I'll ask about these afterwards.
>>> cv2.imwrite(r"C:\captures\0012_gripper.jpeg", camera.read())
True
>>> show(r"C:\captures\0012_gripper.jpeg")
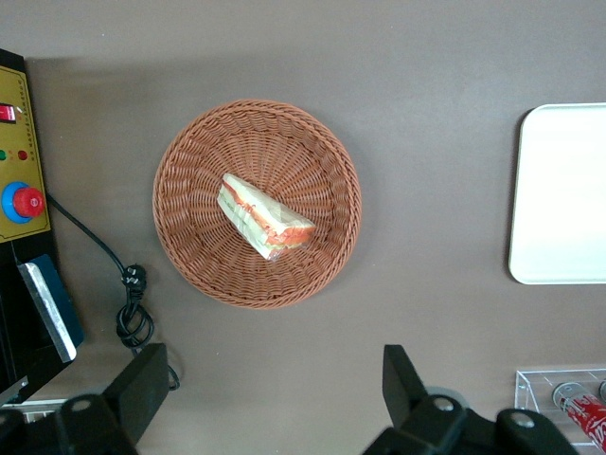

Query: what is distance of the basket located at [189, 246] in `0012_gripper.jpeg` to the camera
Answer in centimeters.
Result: Roughly 55.1 centimetres from the viewpoint.
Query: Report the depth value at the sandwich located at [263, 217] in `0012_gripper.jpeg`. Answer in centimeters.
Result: Depth: 46.0 centimetres.
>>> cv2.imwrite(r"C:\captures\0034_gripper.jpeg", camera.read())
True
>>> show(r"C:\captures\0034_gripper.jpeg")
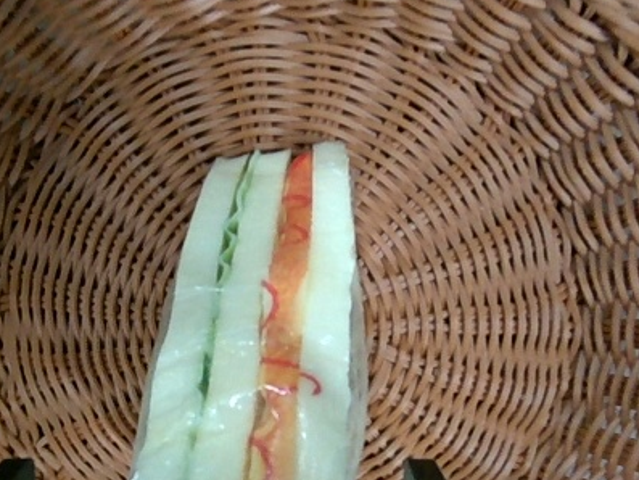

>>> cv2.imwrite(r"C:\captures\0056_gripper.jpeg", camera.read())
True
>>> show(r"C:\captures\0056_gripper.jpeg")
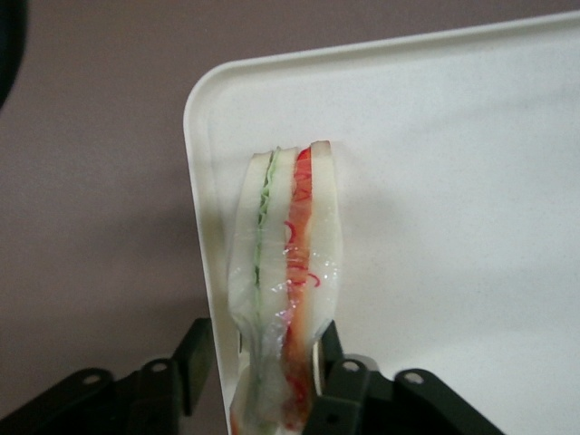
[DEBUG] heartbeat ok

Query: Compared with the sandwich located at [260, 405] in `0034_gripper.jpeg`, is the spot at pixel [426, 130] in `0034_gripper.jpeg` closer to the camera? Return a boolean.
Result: false
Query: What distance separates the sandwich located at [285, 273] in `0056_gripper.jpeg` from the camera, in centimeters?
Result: Estimated at 14.6 centimetres.
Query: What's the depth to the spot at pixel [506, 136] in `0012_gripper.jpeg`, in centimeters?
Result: 52.9 centimetres, roughly.
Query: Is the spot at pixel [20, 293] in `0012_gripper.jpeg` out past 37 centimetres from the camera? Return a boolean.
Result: true
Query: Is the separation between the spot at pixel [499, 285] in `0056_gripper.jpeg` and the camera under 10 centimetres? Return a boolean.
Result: false
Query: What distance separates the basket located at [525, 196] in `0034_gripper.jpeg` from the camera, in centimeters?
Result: 23.0 centimetres.
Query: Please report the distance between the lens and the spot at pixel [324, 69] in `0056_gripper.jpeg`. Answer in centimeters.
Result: The spot at pixel [324, 69] in `0056_gripper.jpeg` sits about 19.7 centimetres away.
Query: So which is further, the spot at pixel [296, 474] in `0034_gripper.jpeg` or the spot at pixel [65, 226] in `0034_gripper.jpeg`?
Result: The spot at pixel [65, 226] in `0034_gripper.jpeg` is more distant.
